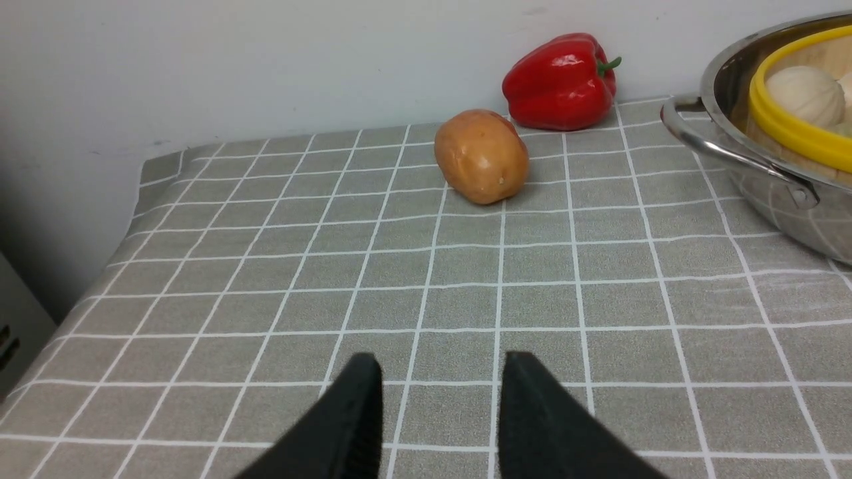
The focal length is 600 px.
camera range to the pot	12.9 in
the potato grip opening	2.4 in
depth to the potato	16.2 in
